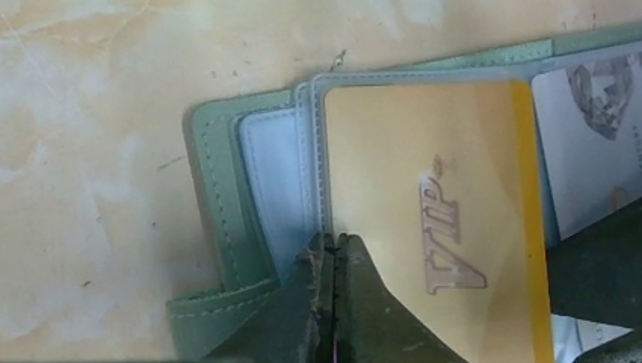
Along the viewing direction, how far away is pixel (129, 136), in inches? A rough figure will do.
I'd say 6 inches.

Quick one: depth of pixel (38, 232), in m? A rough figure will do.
Approximately 0.14 meters.

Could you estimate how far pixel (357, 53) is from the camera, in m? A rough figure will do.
About 0.16 meters from the camera.

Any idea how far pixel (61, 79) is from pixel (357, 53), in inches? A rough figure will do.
Approximately 3 inches.

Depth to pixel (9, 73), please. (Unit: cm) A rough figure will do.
Looks like 13 centimeters.

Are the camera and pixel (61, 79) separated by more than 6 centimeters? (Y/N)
Y

